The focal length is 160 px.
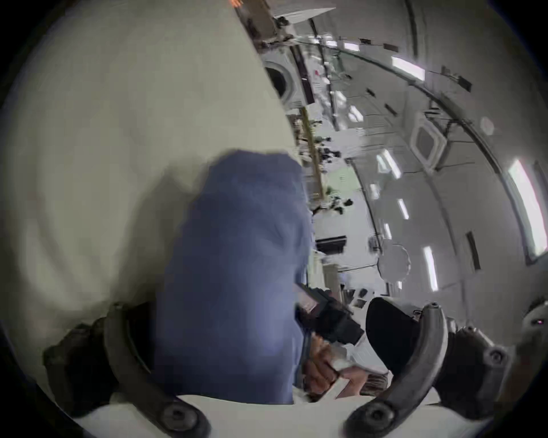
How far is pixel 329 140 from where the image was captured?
4.993m

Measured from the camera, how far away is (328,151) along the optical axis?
422.1 cm

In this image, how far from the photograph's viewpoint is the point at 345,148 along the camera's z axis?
616.4cm

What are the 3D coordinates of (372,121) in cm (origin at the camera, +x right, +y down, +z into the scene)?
(446.1, -444.6, 562.3)

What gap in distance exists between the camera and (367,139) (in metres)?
5.645

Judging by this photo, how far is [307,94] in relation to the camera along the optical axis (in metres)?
1.108

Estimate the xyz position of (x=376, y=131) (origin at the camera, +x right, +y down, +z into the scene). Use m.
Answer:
(4.343, -3.724, 5.362)

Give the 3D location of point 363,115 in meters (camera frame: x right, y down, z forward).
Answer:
(4.175, -4.854, 5.857)

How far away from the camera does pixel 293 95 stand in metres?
1.128

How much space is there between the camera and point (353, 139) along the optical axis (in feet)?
18.956

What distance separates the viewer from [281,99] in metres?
1.175

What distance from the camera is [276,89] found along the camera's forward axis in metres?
1.106
